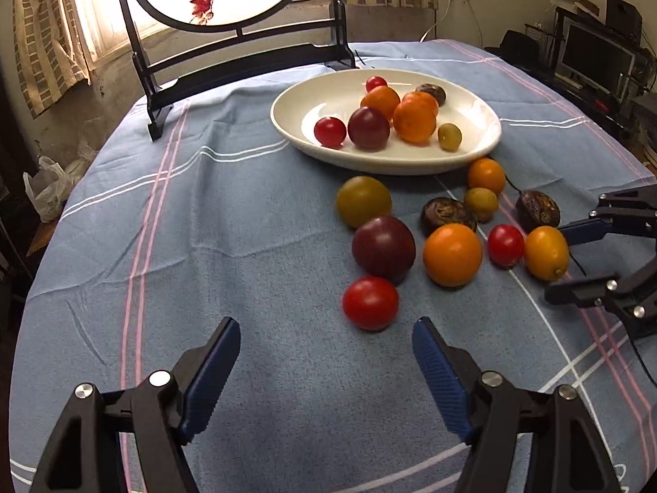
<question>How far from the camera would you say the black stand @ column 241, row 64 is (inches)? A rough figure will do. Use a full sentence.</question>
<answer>The estimated depth of the black stand @ column 241, row 64 from the camera is 15 inches.</answer>
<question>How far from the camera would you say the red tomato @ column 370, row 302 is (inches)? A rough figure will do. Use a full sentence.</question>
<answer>The estimated depth of the red tomato @ column 370, row 302 from the camera is 6 inches.</answer>
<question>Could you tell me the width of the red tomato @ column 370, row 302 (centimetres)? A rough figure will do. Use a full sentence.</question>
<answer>The real-world width of the red tomato @ column 370, row 302 is close to 3 centimetres.</answer>
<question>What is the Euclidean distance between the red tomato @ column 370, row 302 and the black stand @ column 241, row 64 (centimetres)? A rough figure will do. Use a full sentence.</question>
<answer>In the real scene, the red tomato @ column 370, row 302 and the black stand @ column 241, row 64 are separated by 45 centimetres, point to point.</answer>
